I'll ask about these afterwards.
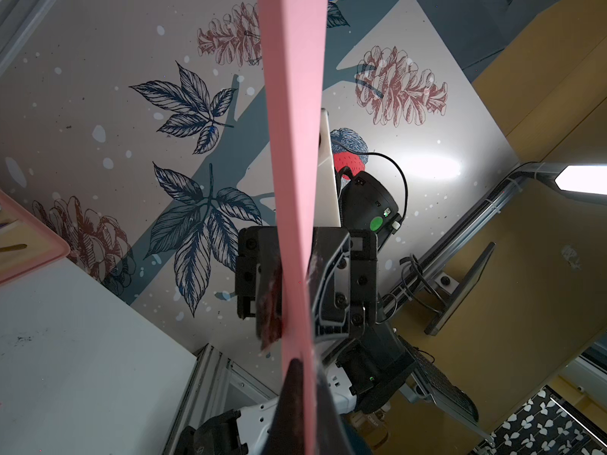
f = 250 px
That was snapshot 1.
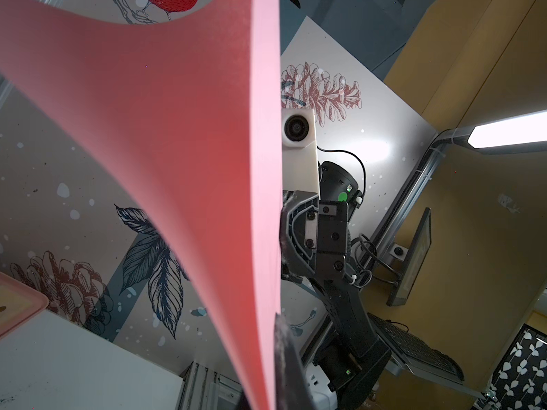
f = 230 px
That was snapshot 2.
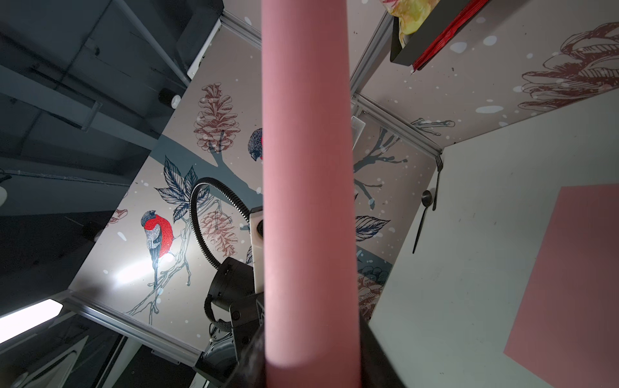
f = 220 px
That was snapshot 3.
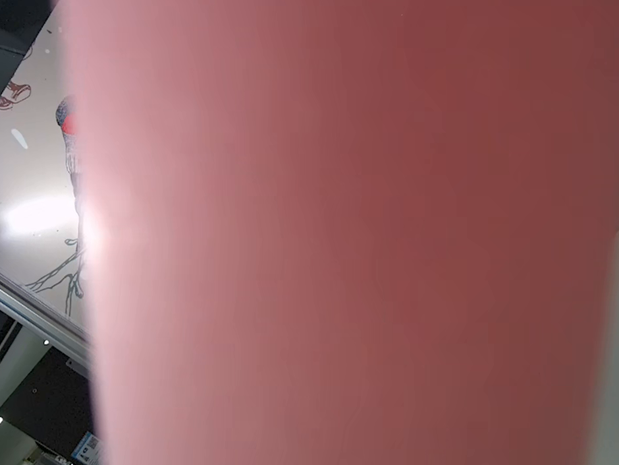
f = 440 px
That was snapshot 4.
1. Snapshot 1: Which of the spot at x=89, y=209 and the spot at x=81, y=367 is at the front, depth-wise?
spot at x=81, y=367
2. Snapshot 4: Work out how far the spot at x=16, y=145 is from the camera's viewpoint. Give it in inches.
29.7
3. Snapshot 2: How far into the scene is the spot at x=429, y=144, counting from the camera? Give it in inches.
27.6
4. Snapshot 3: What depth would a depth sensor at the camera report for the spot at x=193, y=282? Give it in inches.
30.3
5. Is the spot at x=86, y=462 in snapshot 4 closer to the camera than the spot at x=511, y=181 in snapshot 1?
Nope.
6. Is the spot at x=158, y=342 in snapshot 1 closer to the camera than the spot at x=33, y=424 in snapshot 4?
Yep.
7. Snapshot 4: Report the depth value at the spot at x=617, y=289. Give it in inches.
24.6
